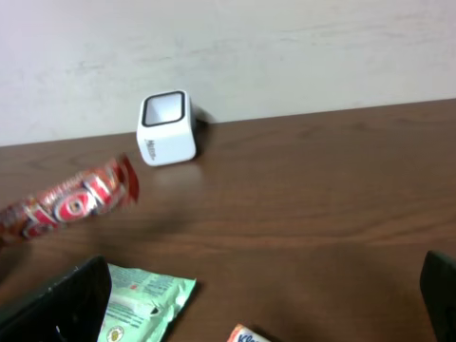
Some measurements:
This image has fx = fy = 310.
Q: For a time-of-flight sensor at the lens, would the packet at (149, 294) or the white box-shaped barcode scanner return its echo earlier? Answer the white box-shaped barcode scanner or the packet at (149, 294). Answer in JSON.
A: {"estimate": "the packet"}
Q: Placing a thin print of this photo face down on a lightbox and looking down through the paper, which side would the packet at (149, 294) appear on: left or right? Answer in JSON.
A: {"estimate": "right"}
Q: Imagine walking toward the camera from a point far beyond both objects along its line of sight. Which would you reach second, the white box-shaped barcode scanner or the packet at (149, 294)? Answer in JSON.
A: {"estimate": "the packet"}
